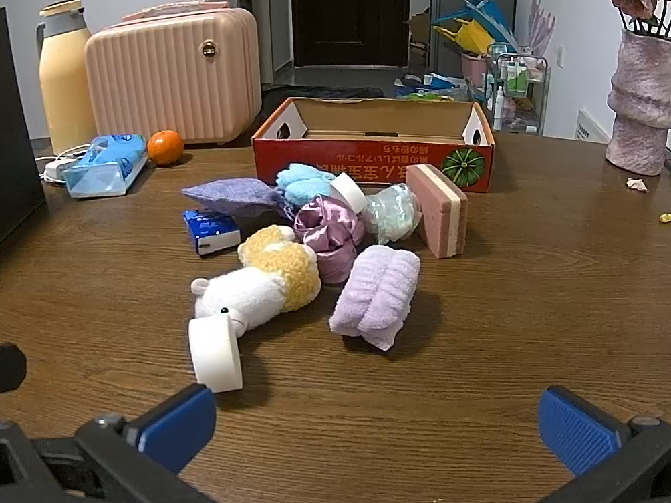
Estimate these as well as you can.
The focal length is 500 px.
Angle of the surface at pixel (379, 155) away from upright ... 2 deg
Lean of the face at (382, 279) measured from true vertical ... 72 deg
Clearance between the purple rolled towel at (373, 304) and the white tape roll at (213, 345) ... 0.081 metres
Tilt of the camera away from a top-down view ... 58 deg
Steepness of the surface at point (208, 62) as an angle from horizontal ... 90 deg
